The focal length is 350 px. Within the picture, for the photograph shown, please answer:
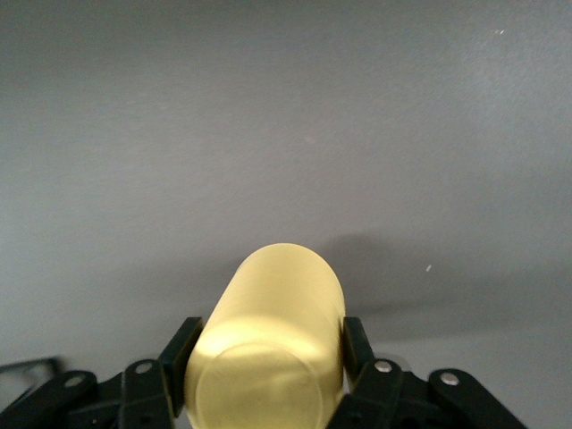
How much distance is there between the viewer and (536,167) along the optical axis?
0.735 feet

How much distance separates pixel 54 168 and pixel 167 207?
0.11 meters

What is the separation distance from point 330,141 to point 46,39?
240 mm

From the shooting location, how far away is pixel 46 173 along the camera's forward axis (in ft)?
0.95

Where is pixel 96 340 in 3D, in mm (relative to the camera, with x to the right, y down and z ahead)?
(-171, 111, 306)

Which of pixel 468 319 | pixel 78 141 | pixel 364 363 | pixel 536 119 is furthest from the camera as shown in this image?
pixel 78 141

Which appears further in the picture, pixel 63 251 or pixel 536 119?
pixel 63 251

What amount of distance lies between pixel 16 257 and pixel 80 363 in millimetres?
112

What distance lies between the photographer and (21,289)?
0.31 metres

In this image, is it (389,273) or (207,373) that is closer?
(207,373)

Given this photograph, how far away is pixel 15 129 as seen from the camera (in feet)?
0.95

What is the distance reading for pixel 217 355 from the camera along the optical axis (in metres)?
0.12

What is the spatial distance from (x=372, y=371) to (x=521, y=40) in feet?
0.74

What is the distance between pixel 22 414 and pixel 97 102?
243 millimetres

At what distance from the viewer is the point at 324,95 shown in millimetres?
241

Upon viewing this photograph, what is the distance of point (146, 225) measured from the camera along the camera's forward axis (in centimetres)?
28.1

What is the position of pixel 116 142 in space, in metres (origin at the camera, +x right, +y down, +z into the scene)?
(-0.137, -0.059, 0.274)

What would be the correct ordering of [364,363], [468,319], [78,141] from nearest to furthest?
[364,363], [468,319], [78,141]

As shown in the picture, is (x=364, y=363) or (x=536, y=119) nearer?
(x=364, y=363)

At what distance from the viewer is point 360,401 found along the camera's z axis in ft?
0.29

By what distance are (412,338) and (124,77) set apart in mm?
295

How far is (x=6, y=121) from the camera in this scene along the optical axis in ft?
0.95

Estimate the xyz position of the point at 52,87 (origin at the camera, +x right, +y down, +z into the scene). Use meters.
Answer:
(-0.191, -0.104, 0.277)
